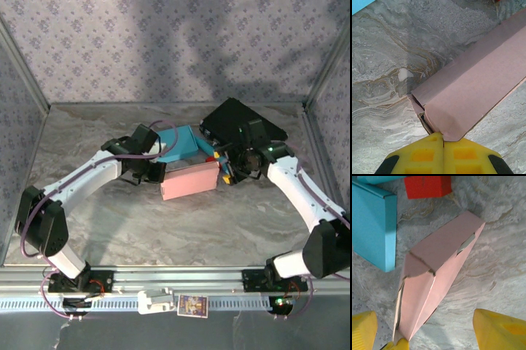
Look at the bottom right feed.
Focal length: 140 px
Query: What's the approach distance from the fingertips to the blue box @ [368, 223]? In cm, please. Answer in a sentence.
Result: Measured along the approach axis, the fingertips are short of the blue box @ [368, 223] by 24.4 cm.
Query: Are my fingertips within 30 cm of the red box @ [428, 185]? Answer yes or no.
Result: Yes
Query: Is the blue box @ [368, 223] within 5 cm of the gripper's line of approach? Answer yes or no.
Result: No
